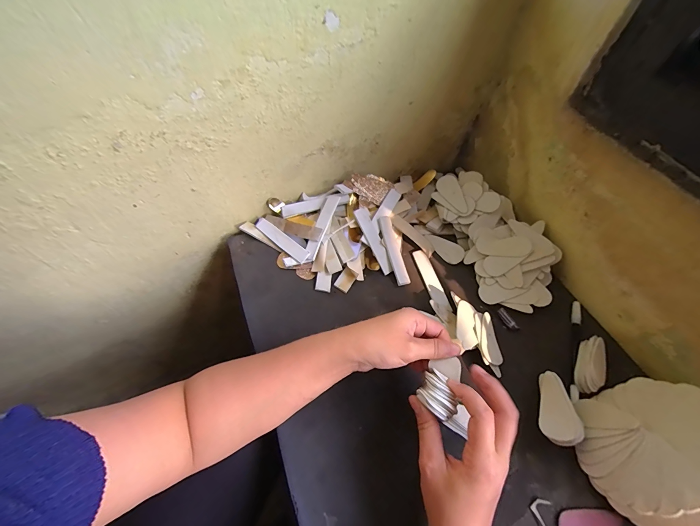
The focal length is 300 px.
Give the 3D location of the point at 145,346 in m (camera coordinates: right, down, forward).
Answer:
(-0.436, 0.177, 0.640)

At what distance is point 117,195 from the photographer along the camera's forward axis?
0.369m

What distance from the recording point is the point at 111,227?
0.399 m

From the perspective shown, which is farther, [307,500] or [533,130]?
[533,130]

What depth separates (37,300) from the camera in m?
0.442

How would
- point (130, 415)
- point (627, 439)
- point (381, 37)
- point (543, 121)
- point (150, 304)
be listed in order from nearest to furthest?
1. point (130, 415)
2. point (627, 439)
3. point (381, 37)
4. point (543, 121)
5. point (150, 304)

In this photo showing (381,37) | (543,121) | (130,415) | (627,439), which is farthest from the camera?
(543,121)

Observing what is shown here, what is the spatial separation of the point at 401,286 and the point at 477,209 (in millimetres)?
171

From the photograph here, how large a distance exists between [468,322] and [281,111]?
35.0cm

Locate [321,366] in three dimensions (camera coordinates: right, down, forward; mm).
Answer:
(-29, 106, 306)

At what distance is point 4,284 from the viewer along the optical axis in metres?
0.397

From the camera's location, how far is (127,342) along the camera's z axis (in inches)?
24.08

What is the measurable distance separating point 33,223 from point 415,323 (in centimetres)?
45.6

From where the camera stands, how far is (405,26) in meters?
0.352

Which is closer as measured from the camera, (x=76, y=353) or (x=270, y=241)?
(x=270, y=241)

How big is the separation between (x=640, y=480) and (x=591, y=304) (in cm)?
22.6

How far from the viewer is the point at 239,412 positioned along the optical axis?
0.989ft

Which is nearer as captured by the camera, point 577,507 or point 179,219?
point 577,507

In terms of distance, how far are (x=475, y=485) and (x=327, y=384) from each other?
0.506 ft

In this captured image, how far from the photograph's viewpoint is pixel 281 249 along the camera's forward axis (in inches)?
17.97

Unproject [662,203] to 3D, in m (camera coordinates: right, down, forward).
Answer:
(0.334, -0.064, 0.322)

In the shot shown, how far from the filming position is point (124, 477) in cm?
24.0

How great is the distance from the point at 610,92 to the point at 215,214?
529 mm
